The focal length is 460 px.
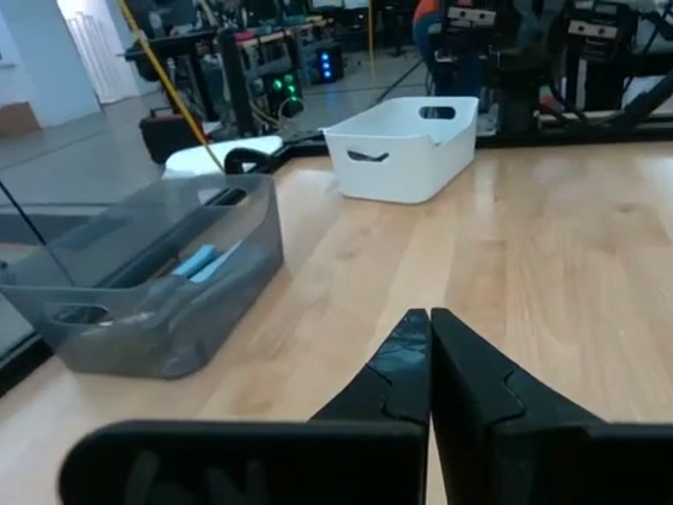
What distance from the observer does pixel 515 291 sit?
350mm

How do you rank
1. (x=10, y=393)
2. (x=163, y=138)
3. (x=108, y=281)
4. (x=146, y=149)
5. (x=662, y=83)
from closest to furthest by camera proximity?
(x=10, y=393) → (x=108, y=281) → (x=662, y=83) → (x=163, y=138) → (x=146, y=149)

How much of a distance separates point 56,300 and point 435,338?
0.966 ft

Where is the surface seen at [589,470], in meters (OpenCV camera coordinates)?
(0.021, 0.018, 0.035)

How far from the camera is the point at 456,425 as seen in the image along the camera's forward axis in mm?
76

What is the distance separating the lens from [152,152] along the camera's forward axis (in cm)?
400.0

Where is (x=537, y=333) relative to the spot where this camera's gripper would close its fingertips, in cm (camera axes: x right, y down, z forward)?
(11.9, 3.6, 19.6)

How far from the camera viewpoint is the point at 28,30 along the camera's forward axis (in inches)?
186.44

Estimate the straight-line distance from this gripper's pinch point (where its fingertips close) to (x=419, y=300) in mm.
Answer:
260

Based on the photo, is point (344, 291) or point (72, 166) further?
point (72, 166)

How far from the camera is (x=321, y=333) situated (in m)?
0.352

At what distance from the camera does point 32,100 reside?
4.915 m

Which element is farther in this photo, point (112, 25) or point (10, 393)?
point (112, 25)

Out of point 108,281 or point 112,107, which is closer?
point 108,281

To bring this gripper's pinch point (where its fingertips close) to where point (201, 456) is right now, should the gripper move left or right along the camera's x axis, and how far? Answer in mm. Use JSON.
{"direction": "left", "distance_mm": 32}

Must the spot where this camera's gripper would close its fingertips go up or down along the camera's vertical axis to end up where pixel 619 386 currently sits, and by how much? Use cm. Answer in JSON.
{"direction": "down", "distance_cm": 6.0}

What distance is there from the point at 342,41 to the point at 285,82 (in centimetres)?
83.9

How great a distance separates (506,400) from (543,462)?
18 mm

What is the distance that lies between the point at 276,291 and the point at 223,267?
0.071 meters

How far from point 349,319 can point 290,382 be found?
2.87 inches

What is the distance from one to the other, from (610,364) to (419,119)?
477 millimetres

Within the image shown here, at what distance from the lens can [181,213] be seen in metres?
0.477

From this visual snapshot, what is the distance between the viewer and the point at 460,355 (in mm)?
78

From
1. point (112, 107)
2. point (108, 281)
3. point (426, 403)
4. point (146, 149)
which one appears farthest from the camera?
point (112, 107)

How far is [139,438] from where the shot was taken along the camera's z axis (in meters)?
0.037

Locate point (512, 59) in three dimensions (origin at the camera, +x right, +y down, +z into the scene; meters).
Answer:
(0.238, -0.261, 0.592)

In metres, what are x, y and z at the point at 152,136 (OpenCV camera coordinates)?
(-1.489, -0.943, 3.875)
